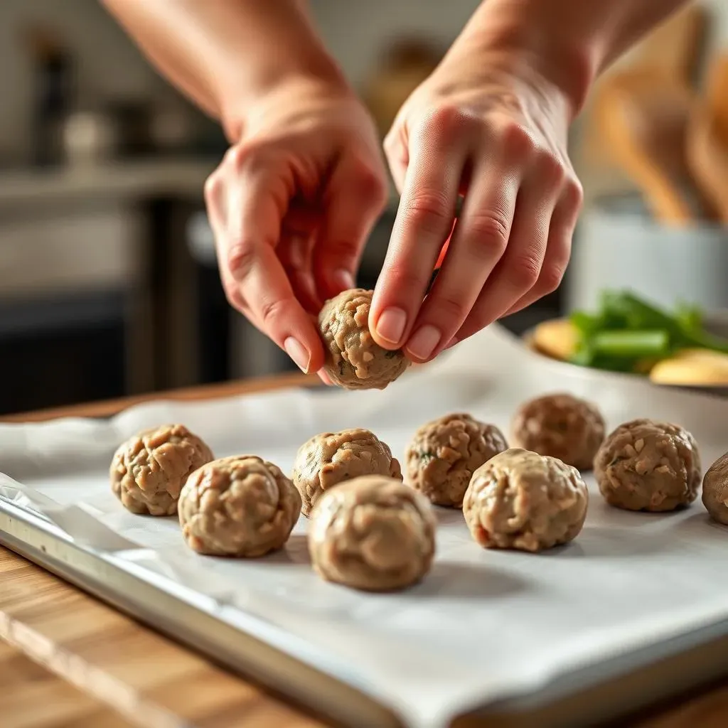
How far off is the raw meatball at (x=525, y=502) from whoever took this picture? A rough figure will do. around 53 cm
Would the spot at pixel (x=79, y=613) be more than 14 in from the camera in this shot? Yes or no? yes
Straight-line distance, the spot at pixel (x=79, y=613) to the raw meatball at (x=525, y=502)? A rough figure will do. around 14 cm
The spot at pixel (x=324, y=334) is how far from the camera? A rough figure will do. around 57 cm
